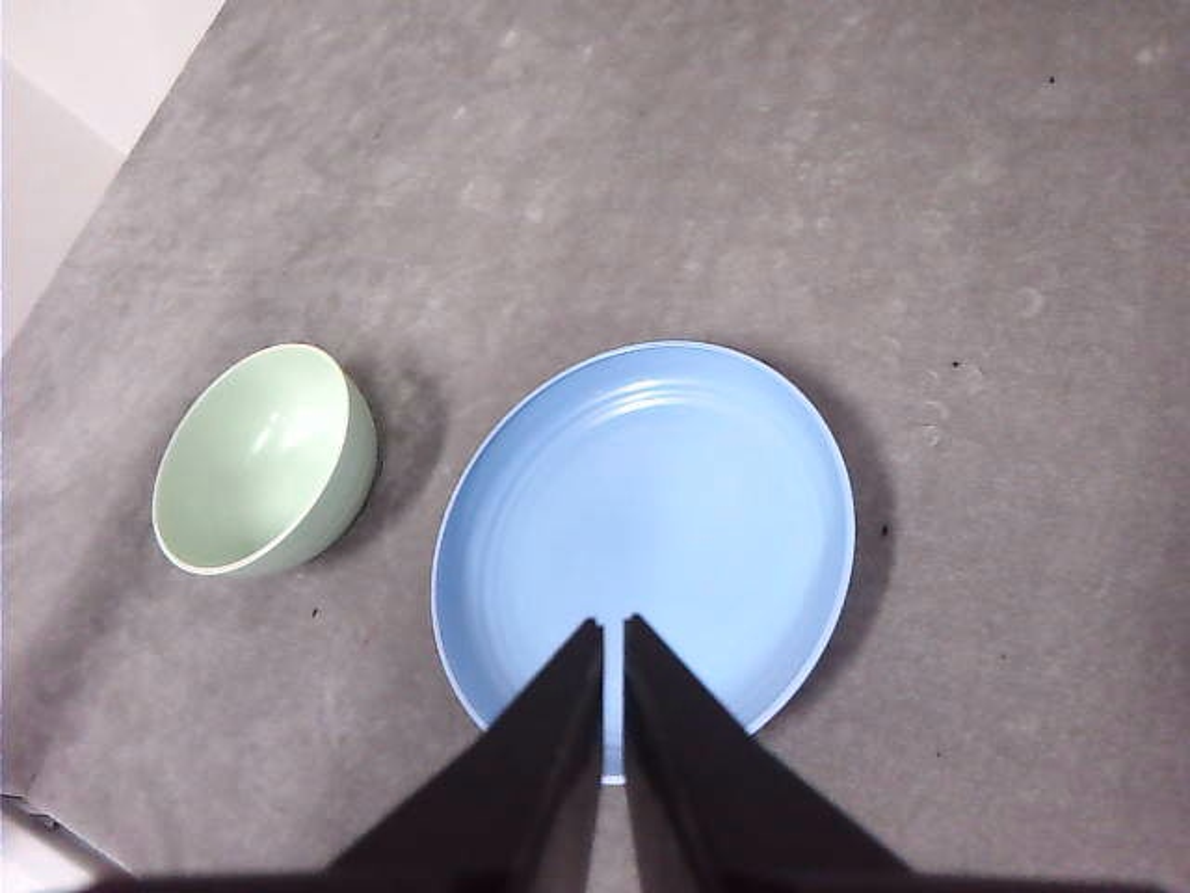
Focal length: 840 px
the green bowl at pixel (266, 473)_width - 13.3 centimeters
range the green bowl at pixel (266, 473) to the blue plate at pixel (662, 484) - 26.8 centimeters
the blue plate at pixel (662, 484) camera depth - 39.5 centimeters
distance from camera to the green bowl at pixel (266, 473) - 52.0 centimeters
